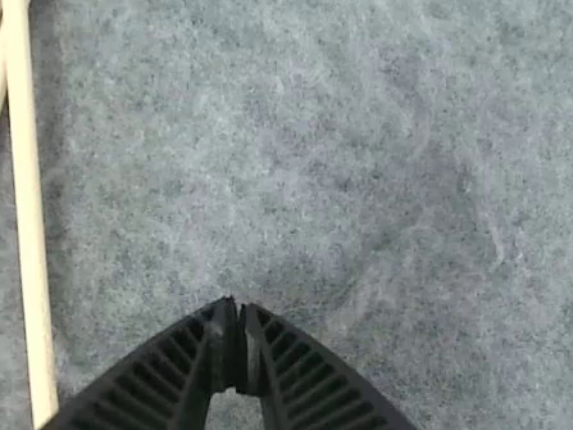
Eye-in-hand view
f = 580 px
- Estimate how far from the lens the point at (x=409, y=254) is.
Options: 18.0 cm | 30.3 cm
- 18.0 cm
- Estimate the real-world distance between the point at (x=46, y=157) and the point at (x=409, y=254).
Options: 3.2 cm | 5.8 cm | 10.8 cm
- 10.8 cm
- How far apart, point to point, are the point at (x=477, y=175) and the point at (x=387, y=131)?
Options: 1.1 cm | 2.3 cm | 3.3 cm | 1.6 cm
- 3.3 cm
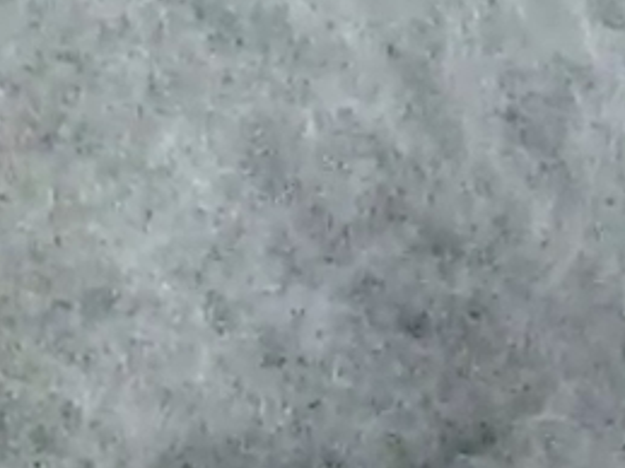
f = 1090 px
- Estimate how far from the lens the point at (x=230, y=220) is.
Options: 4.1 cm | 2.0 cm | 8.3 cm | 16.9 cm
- 16.9 cm
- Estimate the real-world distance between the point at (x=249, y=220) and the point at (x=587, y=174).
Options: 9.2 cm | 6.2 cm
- 6.2 cm
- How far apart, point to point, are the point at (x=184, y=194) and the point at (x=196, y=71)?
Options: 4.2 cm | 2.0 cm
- 2.0 cm
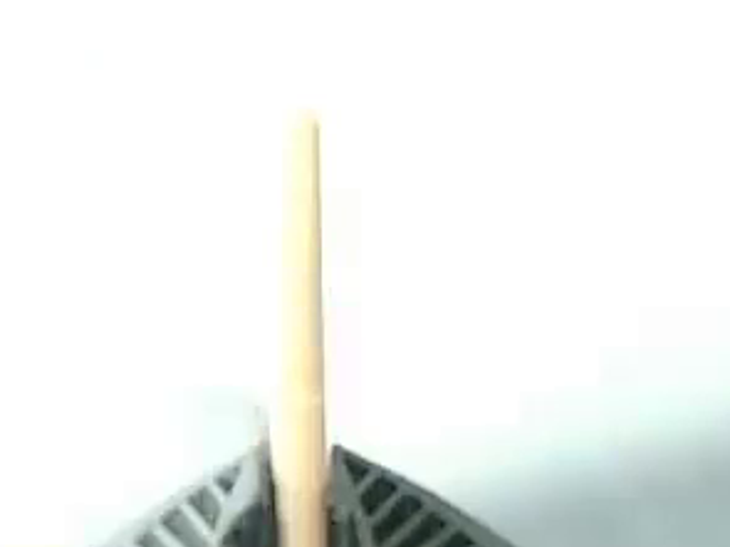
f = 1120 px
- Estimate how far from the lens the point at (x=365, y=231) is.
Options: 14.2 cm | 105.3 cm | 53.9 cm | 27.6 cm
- 53.9 cm
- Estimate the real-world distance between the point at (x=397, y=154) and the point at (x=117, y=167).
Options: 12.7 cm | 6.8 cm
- 12.7 cm
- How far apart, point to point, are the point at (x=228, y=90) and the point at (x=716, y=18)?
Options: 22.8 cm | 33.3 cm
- 22.8 cm
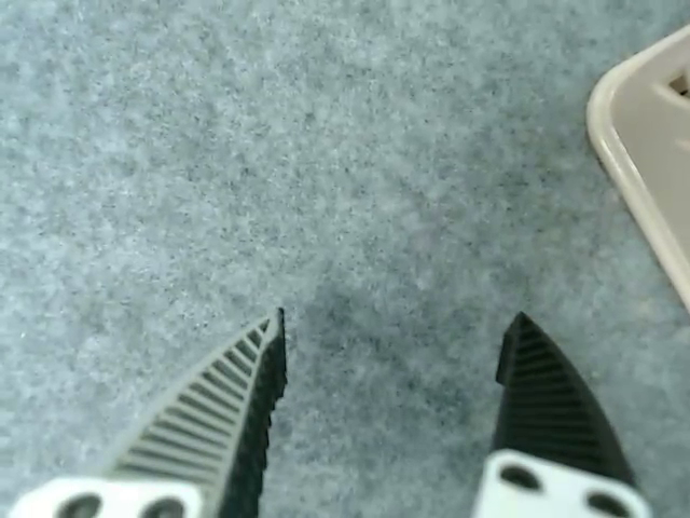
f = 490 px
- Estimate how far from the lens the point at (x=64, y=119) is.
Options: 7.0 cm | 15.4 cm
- 15.4 cm
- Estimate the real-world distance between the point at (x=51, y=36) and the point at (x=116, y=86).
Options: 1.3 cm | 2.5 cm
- 2.5 cm
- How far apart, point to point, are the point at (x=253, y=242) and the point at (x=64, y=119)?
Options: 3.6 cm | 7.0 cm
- 7.0 cm
